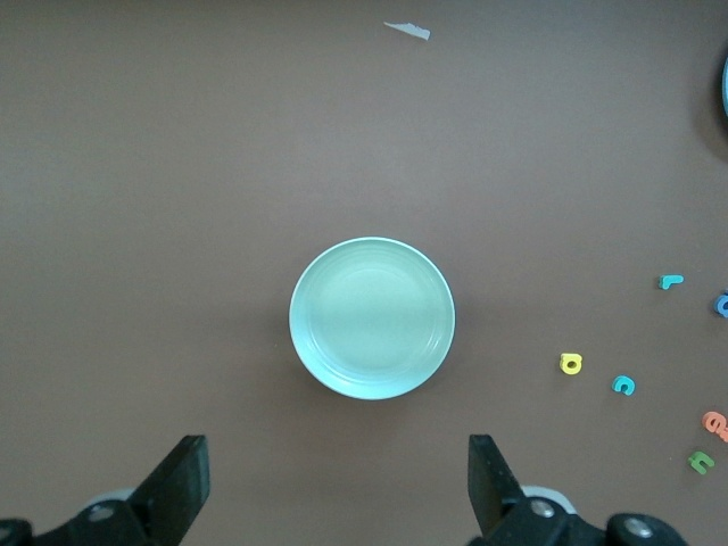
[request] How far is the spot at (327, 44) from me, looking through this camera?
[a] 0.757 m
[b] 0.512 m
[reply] [b]
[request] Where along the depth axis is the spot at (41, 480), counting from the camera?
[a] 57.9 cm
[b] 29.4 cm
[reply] [a]
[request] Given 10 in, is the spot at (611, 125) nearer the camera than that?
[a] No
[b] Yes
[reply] [a]
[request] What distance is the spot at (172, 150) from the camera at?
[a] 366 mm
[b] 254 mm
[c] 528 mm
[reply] [c]
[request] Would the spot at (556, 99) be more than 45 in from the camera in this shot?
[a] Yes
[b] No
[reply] [b]
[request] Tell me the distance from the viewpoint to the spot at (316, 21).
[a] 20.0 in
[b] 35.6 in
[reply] [a]
